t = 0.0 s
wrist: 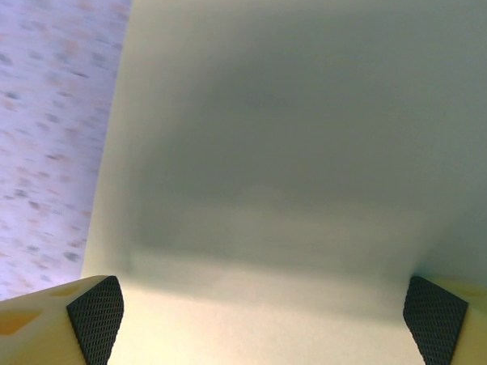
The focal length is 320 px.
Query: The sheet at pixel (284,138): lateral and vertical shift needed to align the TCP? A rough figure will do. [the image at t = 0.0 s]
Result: 5 mm to the right, 42 mm up
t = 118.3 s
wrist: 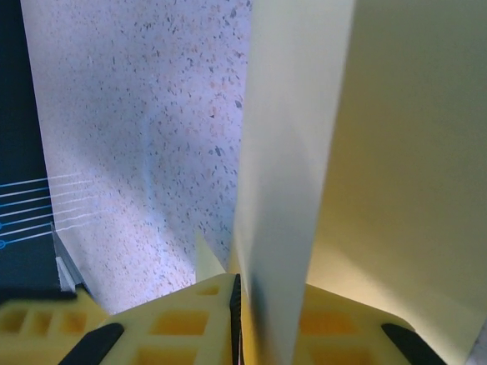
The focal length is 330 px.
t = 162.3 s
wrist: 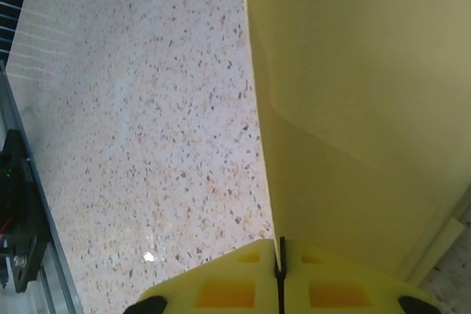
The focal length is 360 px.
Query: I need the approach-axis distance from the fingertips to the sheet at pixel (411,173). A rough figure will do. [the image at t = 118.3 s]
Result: 7 mm
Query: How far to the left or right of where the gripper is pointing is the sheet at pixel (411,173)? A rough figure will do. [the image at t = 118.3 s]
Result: 42 mm to the right
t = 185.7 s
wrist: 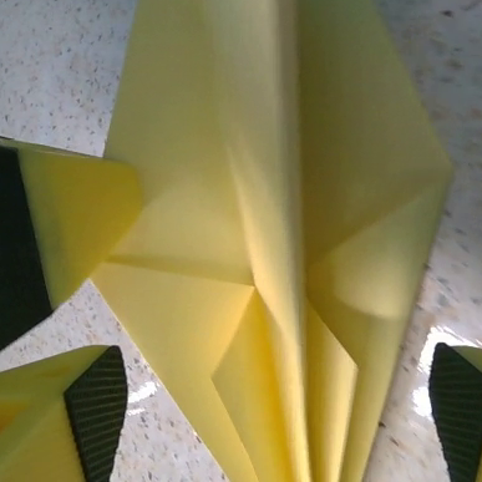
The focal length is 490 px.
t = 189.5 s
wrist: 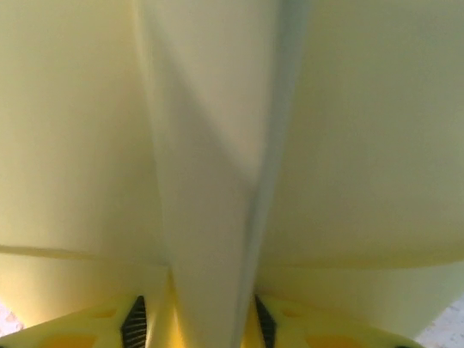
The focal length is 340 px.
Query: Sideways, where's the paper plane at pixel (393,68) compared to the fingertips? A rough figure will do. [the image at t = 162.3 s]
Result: 32 mm to the right
